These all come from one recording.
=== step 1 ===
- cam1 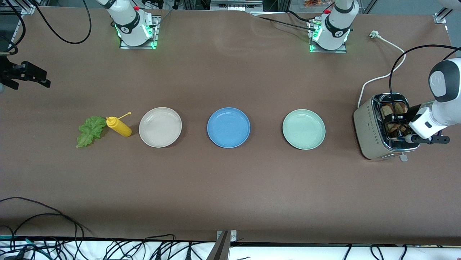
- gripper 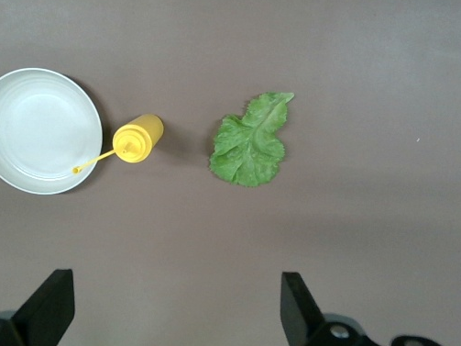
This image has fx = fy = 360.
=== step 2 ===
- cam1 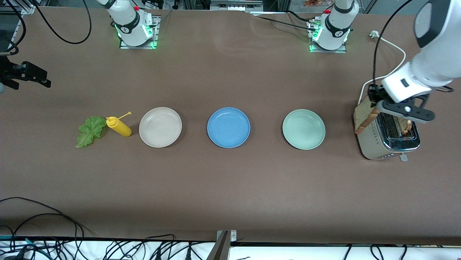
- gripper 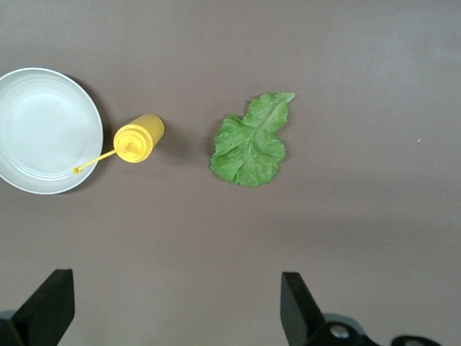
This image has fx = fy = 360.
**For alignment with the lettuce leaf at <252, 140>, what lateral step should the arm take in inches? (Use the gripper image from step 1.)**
3.6 in to the right.

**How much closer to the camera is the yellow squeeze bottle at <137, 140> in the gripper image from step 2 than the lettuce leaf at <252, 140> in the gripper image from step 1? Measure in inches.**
5.4 in.

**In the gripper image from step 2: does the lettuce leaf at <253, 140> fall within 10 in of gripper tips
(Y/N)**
N.

